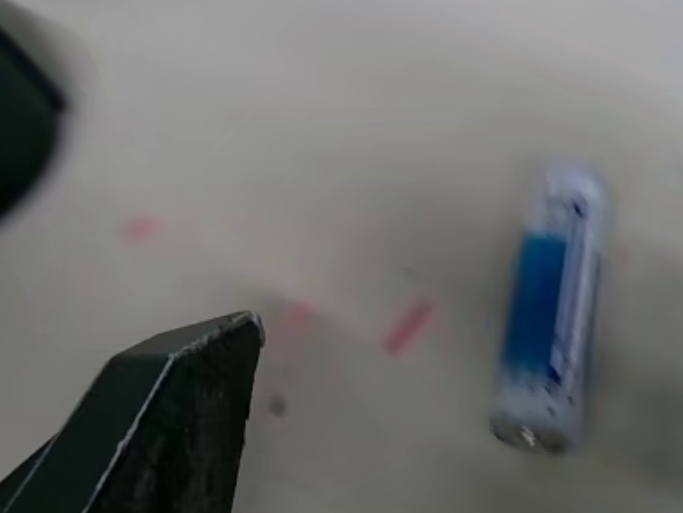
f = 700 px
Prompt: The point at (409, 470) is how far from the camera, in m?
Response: About 0.105 metres

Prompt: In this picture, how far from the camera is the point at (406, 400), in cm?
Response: About 11.1 centimetres

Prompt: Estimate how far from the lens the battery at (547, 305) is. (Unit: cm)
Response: About 11.4 centimetres

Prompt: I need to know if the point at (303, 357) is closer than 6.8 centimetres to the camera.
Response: No

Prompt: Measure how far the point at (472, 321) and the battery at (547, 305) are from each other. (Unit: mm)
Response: About 13 millimetres

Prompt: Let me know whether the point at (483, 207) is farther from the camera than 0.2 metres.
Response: No

